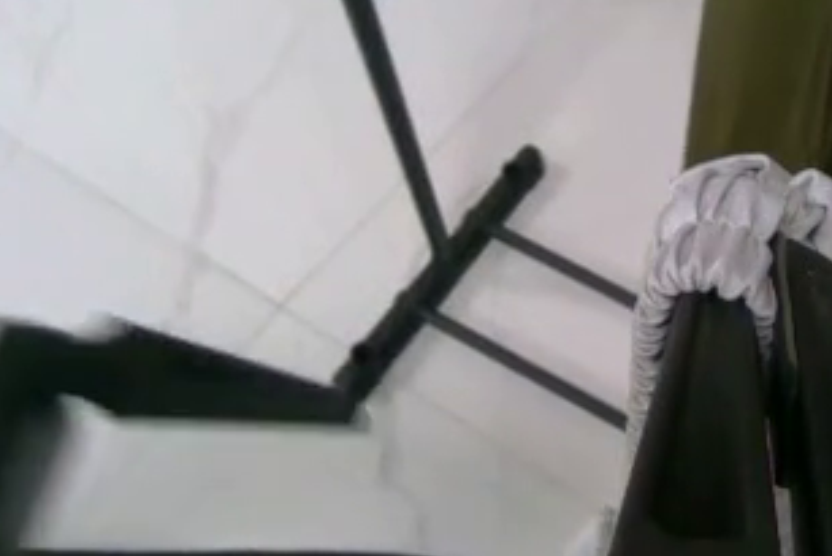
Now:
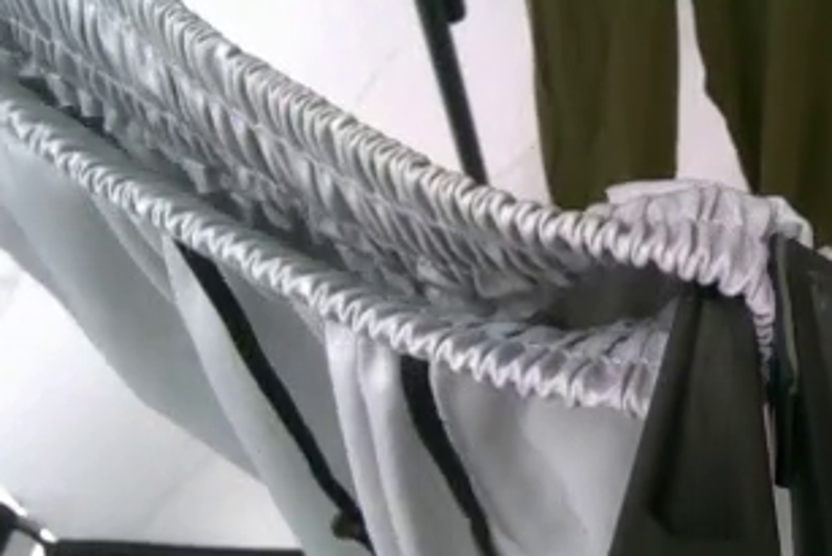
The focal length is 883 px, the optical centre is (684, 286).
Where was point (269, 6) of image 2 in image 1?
out of view
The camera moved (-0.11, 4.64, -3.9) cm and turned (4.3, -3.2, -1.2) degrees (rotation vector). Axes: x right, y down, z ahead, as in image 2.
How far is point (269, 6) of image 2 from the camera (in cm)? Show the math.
Match in image 1: out of view, so can't triangulate
Depth ≈ 145.8 cm
